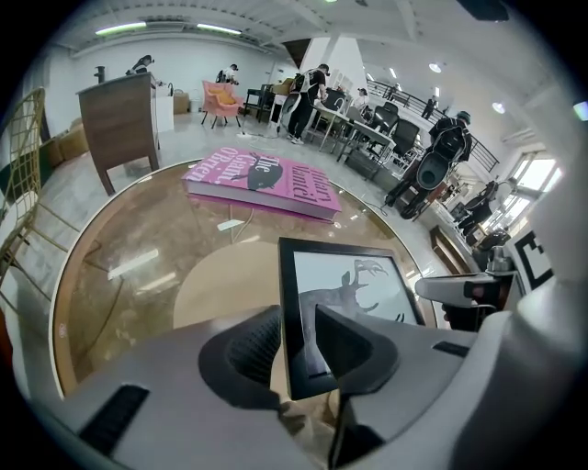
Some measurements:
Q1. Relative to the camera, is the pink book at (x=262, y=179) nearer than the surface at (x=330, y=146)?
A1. Yep.

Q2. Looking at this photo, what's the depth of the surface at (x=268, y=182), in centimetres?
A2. 20.0 centimetres.

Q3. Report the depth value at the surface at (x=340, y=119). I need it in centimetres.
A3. 205.3 centimetres.

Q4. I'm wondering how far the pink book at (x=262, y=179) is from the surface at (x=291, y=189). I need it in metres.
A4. 0.048 metres.

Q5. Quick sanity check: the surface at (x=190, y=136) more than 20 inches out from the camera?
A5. Yep.

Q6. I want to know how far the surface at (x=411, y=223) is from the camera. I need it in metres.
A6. 1.642 metres.

